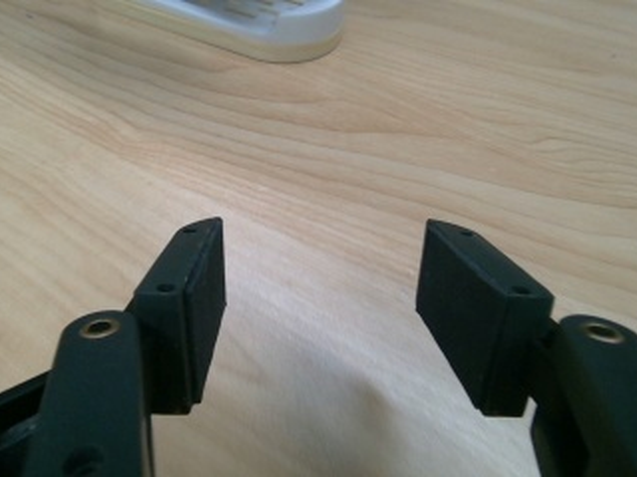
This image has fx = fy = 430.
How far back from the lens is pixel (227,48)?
Depth: 231 millimeters.

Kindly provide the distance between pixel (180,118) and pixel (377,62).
Straight line: 110 millimeters.

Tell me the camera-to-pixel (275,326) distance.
Looks like 136 millimeters.

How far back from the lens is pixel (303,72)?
Maybe 224 millimeters.

